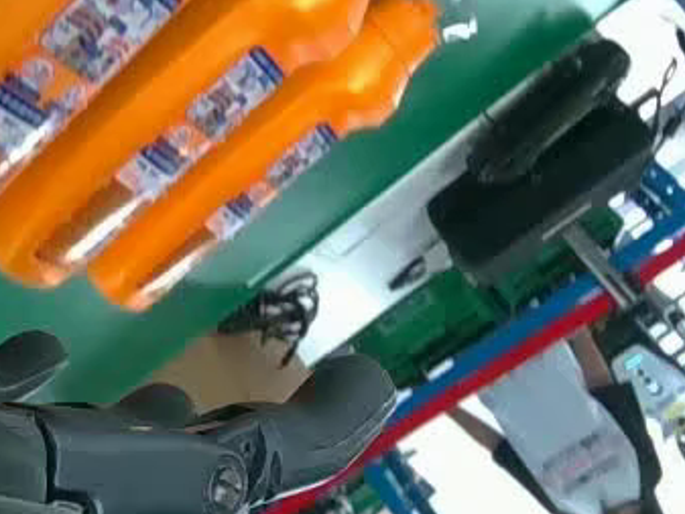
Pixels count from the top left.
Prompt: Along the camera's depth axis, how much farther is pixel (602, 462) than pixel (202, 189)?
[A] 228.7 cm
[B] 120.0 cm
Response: [A] 228.7 cm

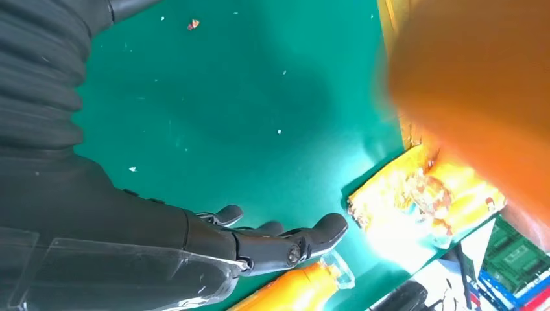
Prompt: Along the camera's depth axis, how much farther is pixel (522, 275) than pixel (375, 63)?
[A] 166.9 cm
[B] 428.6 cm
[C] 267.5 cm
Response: [A] 166.9 cm

